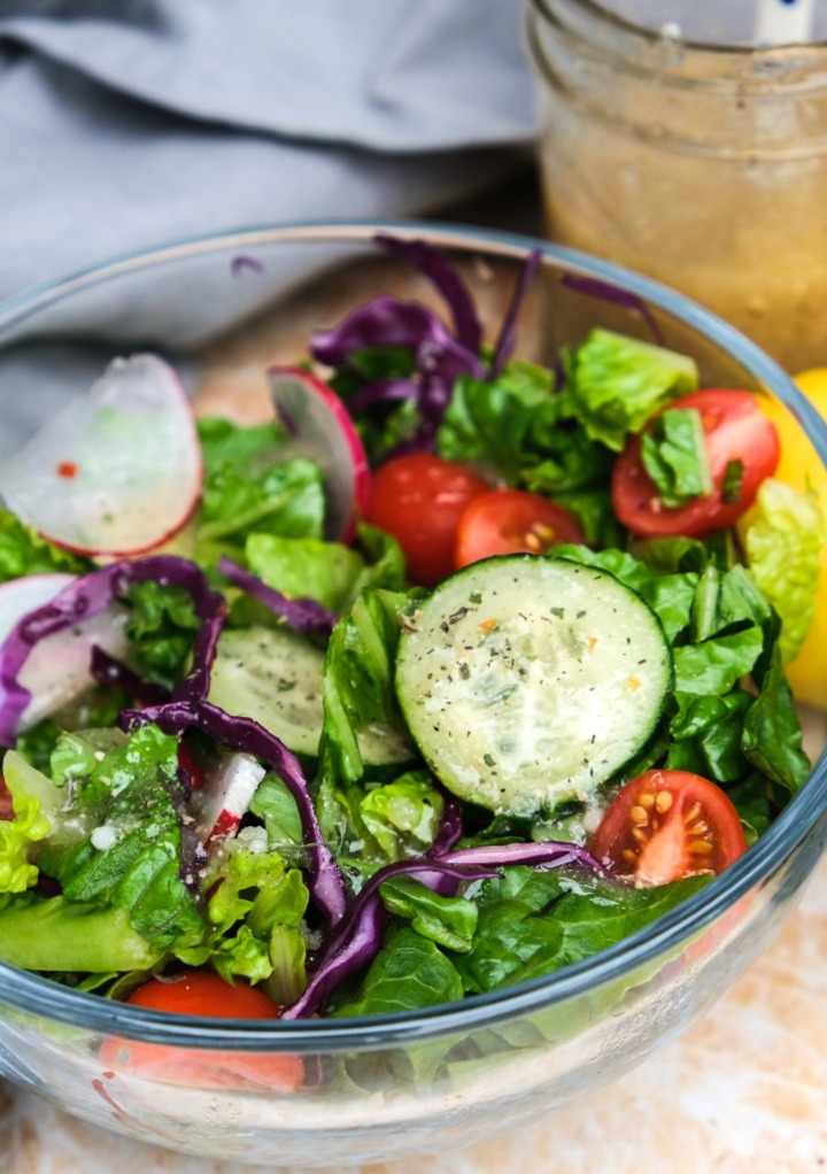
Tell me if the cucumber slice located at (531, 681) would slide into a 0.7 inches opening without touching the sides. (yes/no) No
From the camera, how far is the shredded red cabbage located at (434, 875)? 13.8 inches
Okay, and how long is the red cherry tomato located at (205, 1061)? 1.1 inches
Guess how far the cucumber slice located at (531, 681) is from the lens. 14.3 inches
